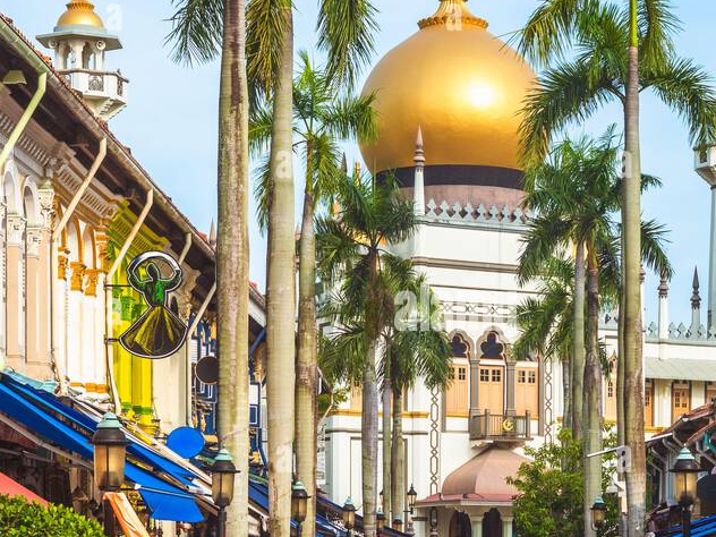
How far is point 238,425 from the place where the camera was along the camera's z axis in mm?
23988

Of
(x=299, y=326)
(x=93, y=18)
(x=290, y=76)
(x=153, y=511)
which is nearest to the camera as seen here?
(x=153, y=511)

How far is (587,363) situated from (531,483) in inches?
408

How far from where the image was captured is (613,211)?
46.8m

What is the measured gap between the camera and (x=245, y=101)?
79.3ft

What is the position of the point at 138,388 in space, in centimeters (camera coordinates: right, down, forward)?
(-381, 208, 3482)

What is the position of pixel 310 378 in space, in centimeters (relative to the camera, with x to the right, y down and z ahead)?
(-86, 203, 3669)

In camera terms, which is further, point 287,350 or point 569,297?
point 569,297

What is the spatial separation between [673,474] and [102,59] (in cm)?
5311

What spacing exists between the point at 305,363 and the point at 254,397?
897cm

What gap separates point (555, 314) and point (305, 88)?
21.9 m

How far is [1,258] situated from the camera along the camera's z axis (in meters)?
25.0

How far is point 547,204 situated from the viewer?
46843 millimetres

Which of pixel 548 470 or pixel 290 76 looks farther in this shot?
pixel 548 470

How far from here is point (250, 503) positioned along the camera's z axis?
1363 inches

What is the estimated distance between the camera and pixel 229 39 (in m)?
24.1

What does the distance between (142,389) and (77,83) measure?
40392 millimetres

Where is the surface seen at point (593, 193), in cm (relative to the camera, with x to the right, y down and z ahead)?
(544, -175, 4605)

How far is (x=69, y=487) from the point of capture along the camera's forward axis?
1102 inches

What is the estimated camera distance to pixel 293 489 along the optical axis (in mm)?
35417

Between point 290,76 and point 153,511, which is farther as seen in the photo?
point 290,76

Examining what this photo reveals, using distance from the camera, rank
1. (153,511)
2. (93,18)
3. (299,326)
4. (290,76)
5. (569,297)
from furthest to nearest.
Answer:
(93,18), (569,297), (299,326), (290,76), (153,511)

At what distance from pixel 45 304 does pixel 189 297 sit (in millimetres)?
12967
